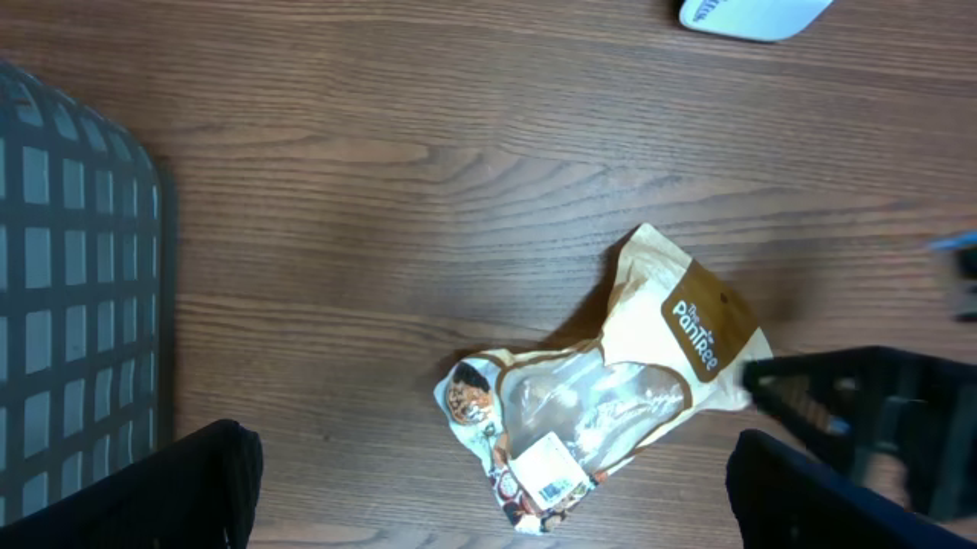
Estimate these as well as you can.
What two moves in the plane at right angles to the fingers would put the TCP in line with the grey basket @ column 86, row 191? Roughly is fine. left: 196 mm; up: 5 mm
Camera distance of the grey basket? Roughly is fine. 238 mm
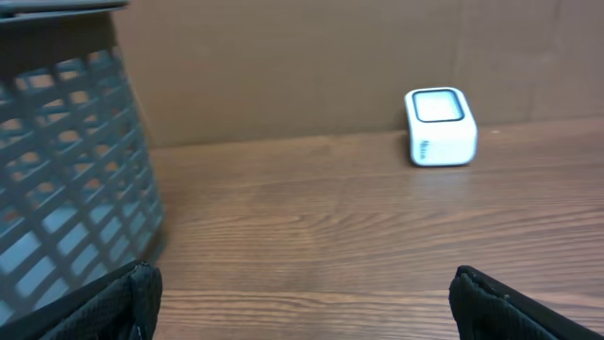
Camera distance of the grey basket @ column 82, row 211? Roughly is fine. 244 mm
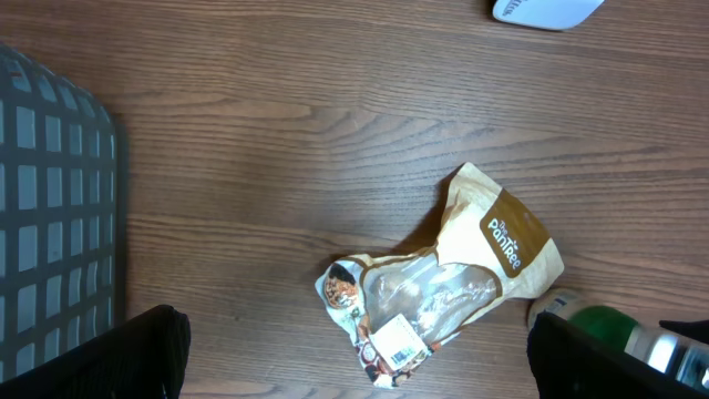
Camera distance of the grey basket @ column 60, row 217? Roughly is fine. 237 mm
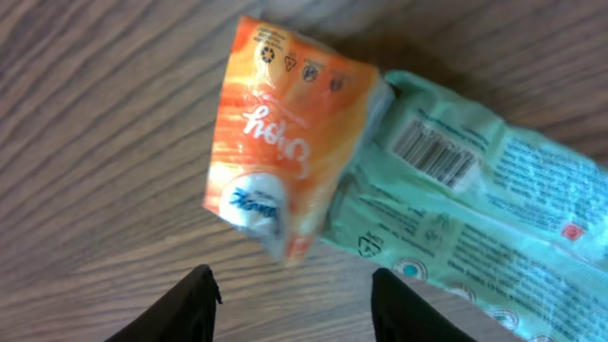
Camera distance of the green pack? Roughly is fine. 112 mm
